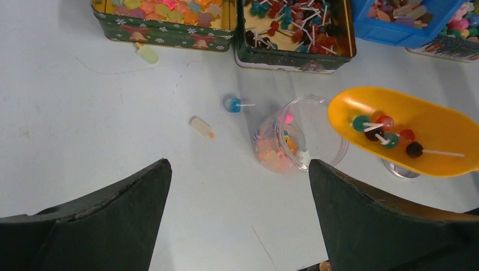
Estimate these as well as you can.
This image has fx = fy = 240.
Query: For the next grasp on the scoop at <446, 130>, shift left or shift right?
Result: right
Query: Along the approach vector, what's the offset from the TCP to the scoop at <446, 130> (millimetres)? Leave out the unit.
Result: 54
